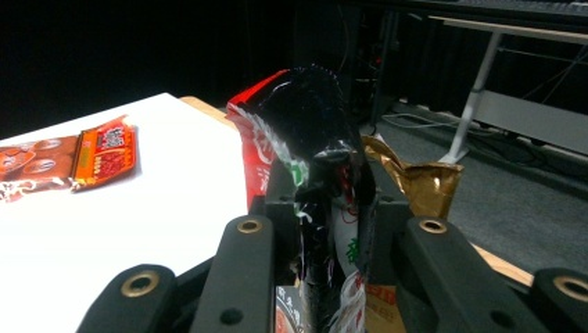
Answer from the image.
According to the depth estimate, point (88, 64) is 1.097 m from the camera.
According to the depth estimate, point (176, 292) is 0.060 m from the camera.
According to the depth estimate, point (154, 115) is 0.618 m from the camera.
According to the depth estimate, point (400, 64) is 2.059 m from the camera.
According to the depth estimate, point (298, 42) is 1.451 m from the camera.
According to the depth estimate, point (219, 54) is 1.553 m from the camera.
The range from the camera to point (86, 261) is 0.329 m.
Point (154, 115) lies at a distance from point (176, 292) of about 0.629 m.
